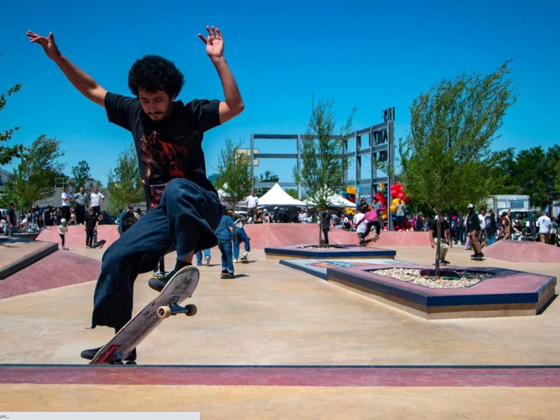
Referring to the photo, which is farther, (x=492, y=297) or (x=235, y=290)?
(x=235, y=290)

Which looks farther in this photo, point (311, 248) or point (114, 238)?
point (114, 238)

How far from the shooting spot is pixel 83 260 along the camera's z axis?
12751 millimetres

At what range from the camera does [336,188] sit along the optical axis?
76.1 feet

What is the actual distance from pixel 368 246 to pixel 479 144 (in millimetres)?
8901

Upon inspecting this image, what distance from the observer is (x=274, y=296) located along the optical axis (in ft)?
31.1

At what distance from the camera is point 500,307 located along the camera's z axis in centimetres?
773

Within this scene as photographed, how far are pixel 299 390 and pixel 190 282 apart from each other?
89 centimetres

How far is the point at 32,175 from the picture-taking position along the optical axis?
3371cm

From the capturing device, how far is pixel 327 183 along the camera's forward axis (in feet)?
74.6

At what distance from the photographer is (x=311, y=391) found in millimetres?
3049

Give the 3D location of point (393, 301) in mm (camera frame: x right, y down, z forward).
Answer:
(1719, 1388, 8594)

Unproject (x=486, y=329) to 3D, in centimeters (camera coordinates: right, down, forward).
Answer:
(250, 144, 688)

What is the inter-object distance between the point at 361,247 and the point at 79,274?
10329mm

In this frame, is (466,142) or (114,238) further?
(114,238)

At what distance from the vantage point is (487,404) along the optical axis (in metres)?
2.89

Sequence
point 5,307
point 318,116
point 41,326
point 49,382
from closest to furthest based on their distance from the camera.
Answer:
point 49,382, point 41,326, point 5,307, point 318,116

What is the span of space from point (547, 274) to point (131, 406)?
12.5m

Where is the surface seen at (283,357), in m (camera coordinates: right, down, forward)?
(0.03, 1.36, 5.28)

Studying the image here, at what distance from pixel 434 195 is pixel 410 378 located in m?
8.39

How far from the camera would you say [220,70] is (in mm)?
3500

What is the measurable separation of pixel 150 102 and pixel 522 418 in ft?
8.94

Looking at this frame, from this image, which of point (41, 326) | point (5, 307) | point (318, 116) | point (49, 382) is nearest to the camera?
point (49, 382)
